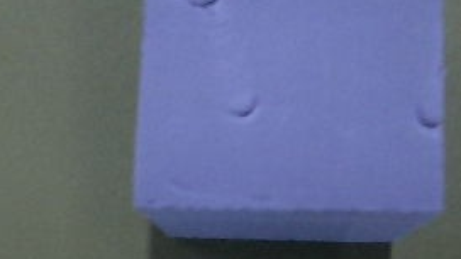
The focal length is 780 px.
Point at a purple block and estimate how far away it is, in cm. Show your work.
Position in the image: (290, 109)
Endpoints: (141, 81), (443, 81)
Span in the image = 443 - 141 = 302 px
True span ≈ 6.0 cm
Distance = focal length · true span / span in the image = 780 · 6.0 / 302 = 15.5 cm
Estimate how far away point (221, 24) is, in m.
0.159
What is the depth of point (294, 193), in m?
0.153
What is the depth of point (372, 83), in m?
0.155
